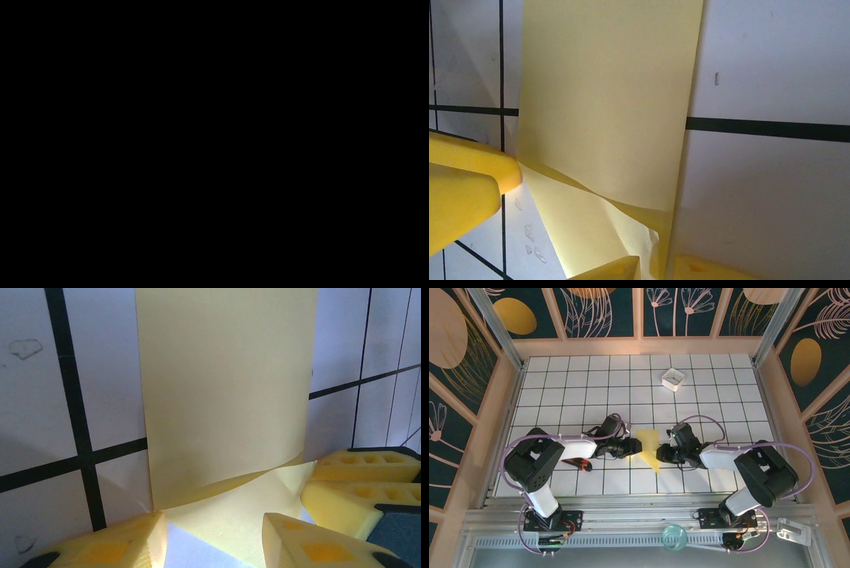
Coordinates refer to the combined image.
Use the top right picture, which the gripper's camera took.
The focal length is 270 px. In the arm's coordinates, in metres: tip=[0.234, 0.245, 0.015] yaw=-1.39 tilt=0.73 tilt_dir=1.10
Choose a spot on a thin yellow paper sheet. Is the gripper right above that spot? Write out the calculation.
Thin yellow paper sheet: pixel (608, 97)
Spot straight below the gripper: (663, 264)
Offset right in the picture ≈ -0.022 m
Offset up in the picture ≈ 0.062 m
Picture right, in the arm's axes = (cos(yaw), sin(yaw)) = (cos(-1.39), sin(-1.39)) = (0.180, -0.984)
Picture up, in the arm's axes = (-sin(yaw), cos(yaw)) = (0.984, 0.180)
Move = offset right · picture right + offset up · picture up = -0.022 · (0.180, -0.984) + 0.062 · (0.984, 0.180) = (0.057, 0.033) m
New position = tip + move = (0.234, 0.245) + (0.057, 0.033) = (0.291, 0.278) m
Distance to move = √(0.057² + 0.033²) = 0.066 m
Lined up (within 0.02 m)? 0.066 ≥ 0.02, so no
